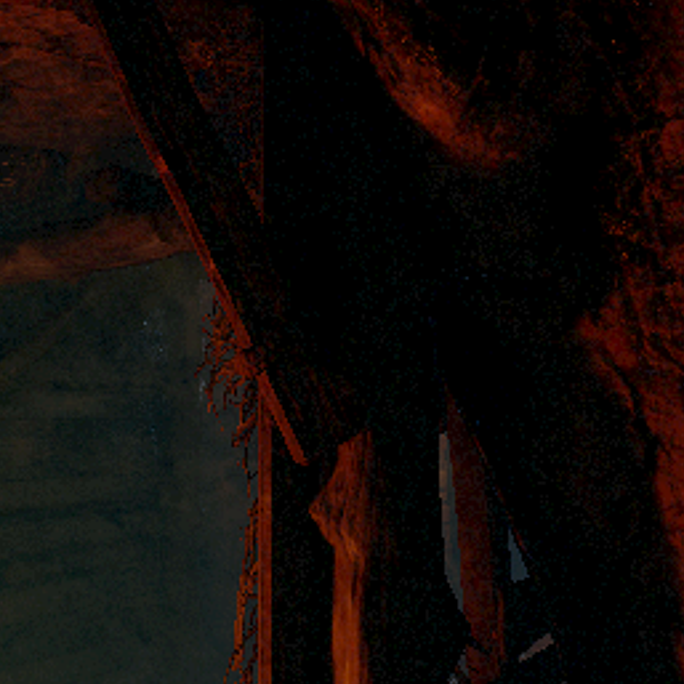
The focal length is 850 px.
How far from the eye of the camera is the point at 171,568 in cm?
821

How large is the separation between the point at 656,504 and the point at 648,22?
51.4 inches

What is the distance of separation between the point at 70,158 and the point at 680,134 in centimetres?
434

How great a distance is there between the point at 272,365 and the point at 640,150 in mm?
1185

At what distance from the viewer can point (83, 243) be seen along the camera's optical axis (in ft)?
16.4

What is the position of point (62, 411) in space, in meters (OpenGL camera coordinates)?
(-2.35, -0.51, -7.40)

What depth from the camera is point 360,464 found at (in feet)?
7.96

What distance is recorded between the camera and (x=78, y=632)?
7.80 m

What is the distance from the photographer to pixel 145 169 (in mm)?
5973

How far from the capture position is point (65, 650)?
7720 mm

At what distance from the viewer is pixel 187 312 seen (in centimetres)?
846

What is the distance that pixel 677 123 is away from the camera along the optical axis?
2209 millimetres

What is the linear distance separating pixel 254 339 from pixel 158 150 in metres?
0.60

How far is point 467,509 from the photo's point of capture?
3.93 m

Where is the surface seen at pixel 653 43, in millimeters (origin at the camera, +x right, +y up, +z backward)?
(851, 818, -2213)

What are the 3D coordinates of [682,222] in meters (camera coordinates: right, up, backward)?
(0.91, 0.34, -2.27)

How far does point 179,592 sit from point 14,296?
9.94 ft
